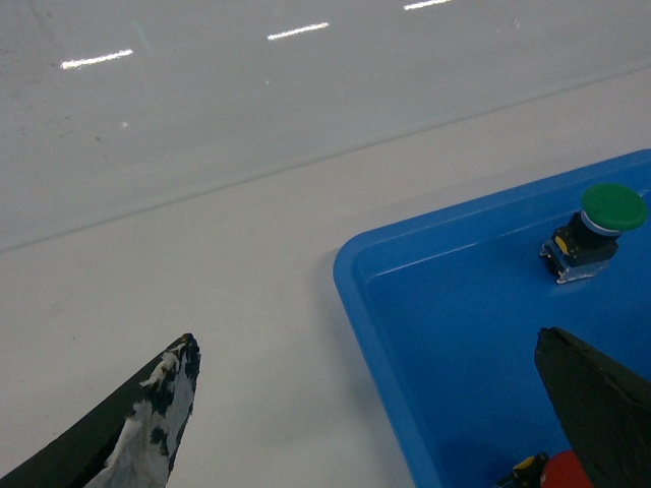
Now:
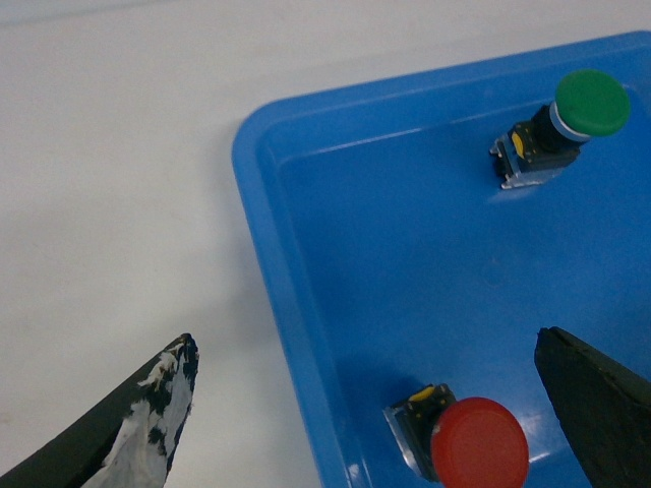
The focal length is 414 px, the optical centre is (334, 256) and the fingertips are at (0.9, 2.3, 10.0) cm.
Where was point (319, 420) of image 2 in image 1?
[430, 486]
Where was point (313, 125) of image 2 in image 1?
[393, 248]
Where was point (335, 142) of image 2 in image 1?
[410, 260]
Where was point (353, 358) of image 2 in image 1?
[453, 442]
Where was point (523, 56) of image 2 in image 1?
[550, 179]
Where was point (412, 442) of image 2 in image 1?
out of view
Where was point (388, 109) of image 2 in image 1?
[449, 230]
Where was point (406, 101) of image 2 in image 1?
[462, 223]
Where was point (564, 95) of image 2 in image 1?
[588, 203]
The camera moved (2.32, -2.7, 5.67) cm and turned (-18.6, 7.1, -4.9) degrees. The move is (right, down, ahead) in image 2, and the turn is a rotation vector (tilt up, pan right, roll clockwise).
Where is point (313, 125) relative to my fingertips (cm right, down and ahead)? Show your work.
Match in image 1: (393, 248)
Lens distortion: small
Corrected for the turn = (393, 248) rotated by (18.6, -7.1, 4.9) degrees = (349, 112)
Disparity in x = 349 - 313 = 36 px
Pixels from centre = 349 - 334 = 15 px
Depth = (focal length * move right - pixels from centre * move ahead) / disparity = (414 * 2.32 - 15 * 5.67) / 36 = (960.48 - 85.05) / 36 = 875.43 / 36 = 24.3 cm
Right of the camera = (x - centre x) * depth / focal length = (313 - 334) * 24.3 / 414 = -1.2 cm
Down from the camera = (y - centre y) * depth / focal length = (125 - 256) * 24.3 / 414 = -7.7 cm
From the fingertips = (right, down, depth) - fingertips = (-1.2, -7.7, 24.3) - (0.9, 2.3, 10.0) = (-2.1, -10.0, 14.3) cm
Is that point where the fingertips would close? no
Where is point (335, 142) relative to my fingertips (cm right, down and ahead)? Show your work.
Match in image 1: (410, 260)
Lens distortion: small
Corrected for the turn = (410, 260) rotated by (18.6, -7.1, 4.9) degrees = (365, 127)
Disparity in x = 365 - 335 = 30 px
Pixels from centre = 365 - 334 = 31 px
Depth = (focal length * move right - pixels from centre * move ahead) / disparity = (414 * 2.32 - 31 * 5.67) / 30 = (960.48 - 175.77) / 30 = 784.71 / 30 = 26.2 cm
Right of the camera = (x - centre x) * depth / focal length = (335 - 334) * 26.2 / 414 = 0.1 cm
Down from the camera = (y - centre y) * depth / focal length = (142 - 256) * 26.2 / 414 = -7.2 cm
From the fingertips = (right, down, depth) - fingertips = (0.1, -7.2, 26.2) - (0.9, 2.3, 10.0) = (-0.8, -9.5, 16.2) cm
Is that point where the fingertips would close? no
